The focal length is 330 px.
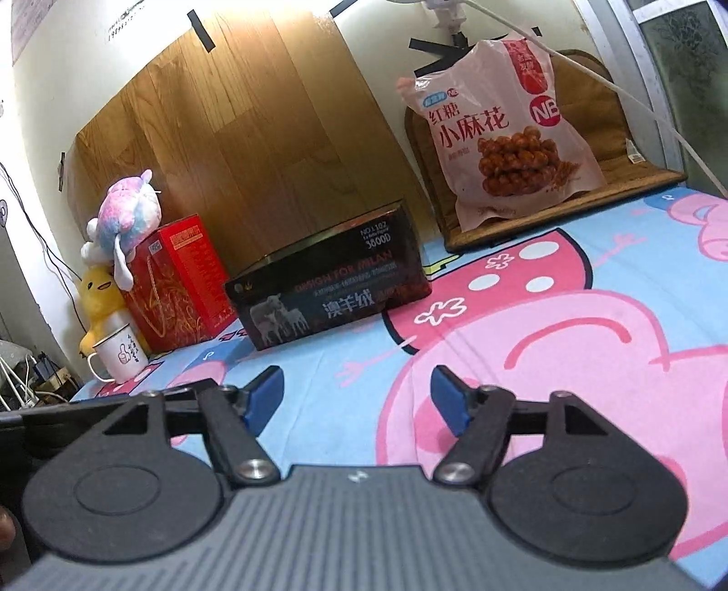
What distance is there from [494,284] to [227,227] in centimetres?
47.6

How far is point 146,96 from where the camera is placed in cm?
49.2

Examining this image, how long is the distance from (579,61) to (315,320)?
0.565 m

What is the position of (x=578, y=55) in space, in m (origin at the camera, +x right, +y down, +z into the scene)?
(0.361, -0.382, 0.355)

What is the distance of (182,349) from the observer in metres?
0.519

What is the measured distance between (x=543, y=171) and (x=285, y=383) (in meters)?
0.373

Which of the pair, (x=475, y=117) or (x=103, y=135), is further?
(x=103, y=135)

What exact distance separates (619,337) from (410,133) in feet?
1.391

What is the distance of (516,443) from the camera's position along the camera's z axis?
0.116 metres

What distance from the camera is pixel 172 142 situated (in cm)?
52.7

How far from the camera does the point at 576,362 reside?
14.7 centimetres

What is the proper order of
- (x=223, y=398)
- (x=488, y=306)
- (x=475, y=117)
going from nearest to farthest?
(x=223, y=398)
(x=488, y=306)
(x=475, y=117)

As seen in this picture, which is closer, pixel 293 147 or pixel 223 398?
pixel 223 398

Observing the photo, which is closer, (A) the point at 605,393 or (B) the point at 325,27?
(A) the point at 605,393

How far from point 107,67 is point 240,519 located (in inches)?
34.30

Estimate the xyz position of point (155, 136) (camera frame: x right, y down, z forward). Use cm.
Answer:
(-38.8, -30.2, 52.6)

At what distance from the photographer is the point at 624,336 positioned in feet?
0.461

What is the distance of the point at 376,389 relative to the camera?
211mm

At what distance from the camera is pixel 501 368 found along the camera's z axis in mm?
174

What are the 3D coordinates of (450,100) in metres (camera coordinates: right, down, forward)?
(0.124, -0.249, 0.381)

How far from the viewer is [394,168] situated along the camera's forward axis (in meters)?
0.489

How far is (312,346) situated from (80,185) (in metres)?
0.743

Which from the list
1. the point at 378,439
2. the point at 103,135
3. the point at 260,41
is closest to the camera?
the point at 378,439
